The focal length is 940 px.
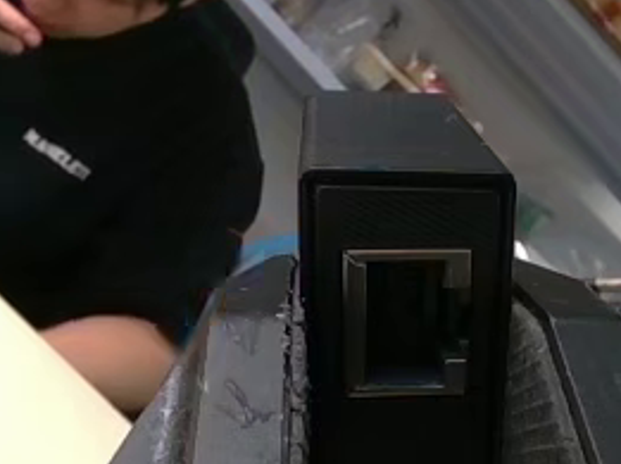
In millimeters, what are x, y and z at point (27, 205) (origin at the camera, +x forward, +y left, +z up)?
(844, 256, 24)

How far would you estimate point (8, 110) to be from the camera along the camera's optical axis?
83.7 cm

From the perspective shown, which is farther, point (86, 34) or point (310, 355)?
point (86, 34)

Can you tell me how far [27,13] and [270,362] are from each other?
78.2cm

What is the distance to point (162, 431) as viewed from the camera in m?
0.072

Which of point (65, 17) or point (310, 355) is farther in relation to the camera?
point (65, 17)

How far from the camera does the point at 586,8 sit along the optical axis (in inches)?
51.54

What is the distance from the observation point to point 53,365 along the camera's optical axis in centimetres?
69.8

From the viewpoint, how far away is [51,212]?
85.5 cm

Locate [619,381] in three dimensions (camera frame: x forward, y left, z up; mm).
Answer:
(73, -24, -12)

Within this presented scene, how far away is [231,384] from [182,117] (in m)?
0.833

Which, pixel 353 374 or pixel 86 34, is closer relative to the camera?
pixel 353 374

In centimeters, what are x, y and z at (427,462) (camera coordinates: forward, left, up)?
(9.2, -1.1, -2.3)

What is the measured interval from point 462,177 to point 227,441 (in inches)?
1.30

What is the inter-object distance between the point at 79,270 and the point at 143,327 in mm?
84

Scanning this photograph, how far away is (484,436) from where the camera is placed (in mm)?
92

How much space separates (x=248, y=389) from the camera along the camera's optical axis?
0.072 metres

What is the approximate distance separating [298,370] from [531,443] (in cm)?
2.2

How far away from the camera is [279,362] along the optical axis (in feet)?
0.245

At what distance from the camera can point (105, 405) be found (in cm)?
72.9
